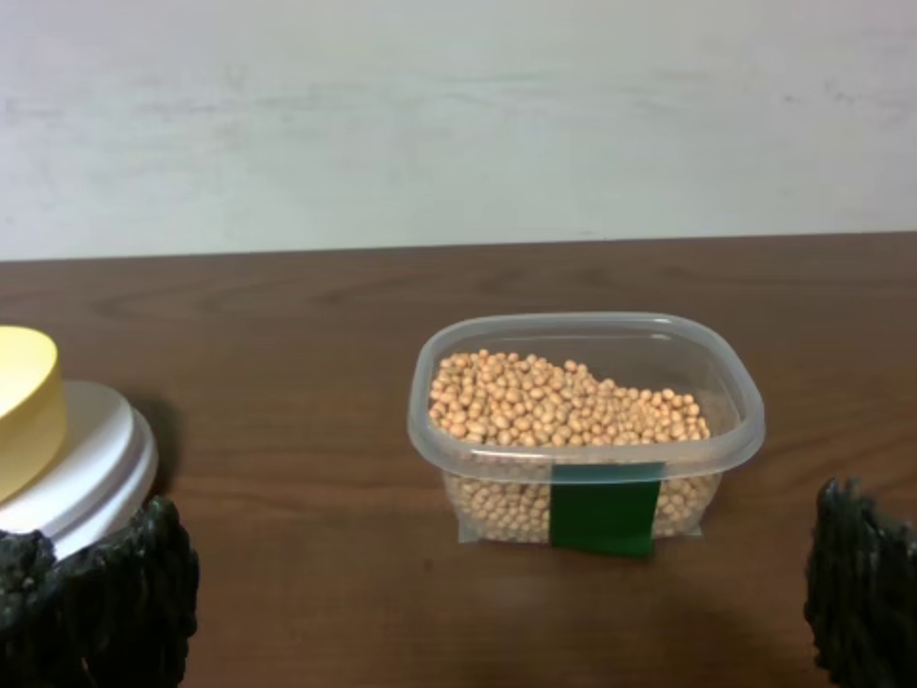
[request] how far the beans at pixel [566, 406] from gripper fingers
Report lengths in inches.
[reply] 8
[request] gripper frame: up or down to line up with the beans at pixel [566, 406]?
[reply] down
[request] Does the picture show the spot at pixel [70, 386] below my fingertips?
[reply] no
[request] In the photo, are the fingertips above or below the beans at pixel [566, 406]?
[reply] below
